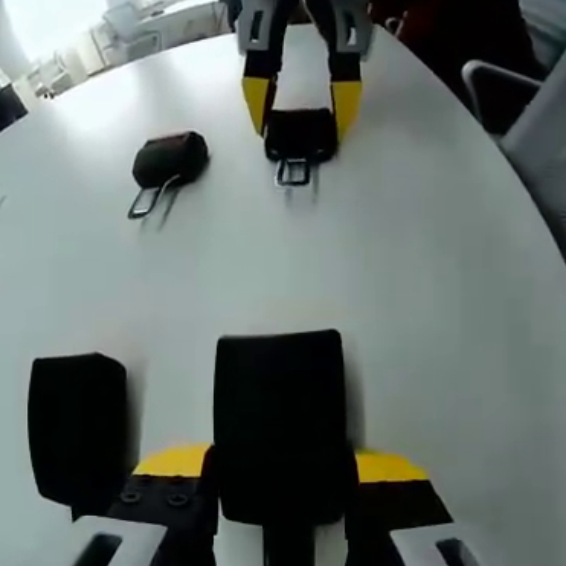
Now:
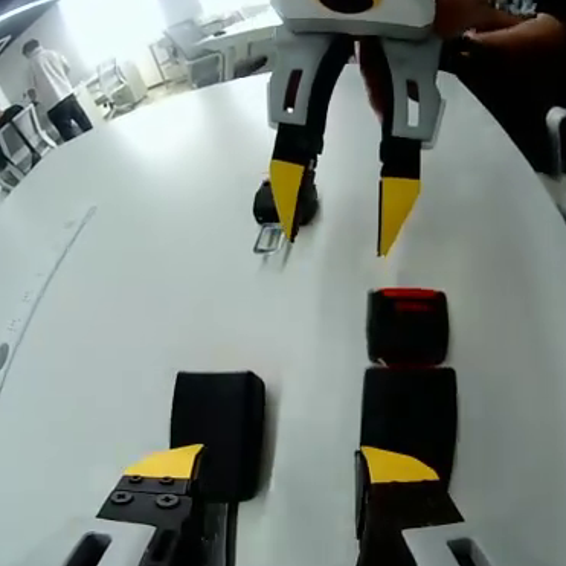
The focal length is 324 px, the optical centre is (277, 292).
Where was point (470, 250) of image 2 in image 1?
[378, 196]
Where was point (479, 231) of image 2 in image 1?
[391, 174]
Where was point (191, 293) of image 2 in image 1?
[70, 272]
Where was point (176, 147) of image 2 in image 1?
[83, 125]
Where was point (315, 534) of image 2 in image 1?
hidden
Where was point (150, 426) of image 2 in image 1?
hidden
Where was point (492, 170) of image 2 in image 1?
[412, 112]
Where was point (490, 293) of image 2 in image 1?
[403, 243]
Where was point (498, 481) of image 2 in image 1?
hidden
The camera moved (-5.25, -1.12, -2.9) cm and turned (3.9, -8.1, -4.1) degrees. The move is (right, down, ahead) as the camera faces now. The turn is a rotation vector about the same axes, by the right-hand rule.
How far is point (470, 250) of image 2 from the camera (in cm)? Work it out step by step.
Same point in image 1: (378, 196)
Lens distortion: too large to triangulate
Depth ≈ 21.6 cm
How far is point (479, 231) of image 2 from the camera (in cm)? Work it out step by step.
Same point in image 1: (391, 174)
Lens distortion: too large to triangulate
Depth ≈ 22.4 cm
